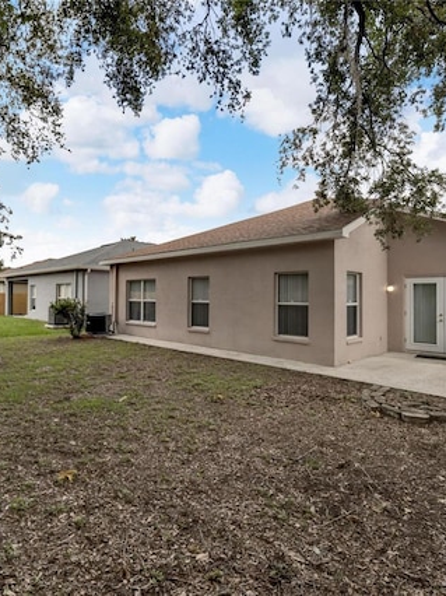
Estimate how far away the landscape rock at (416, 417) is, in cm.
516.0
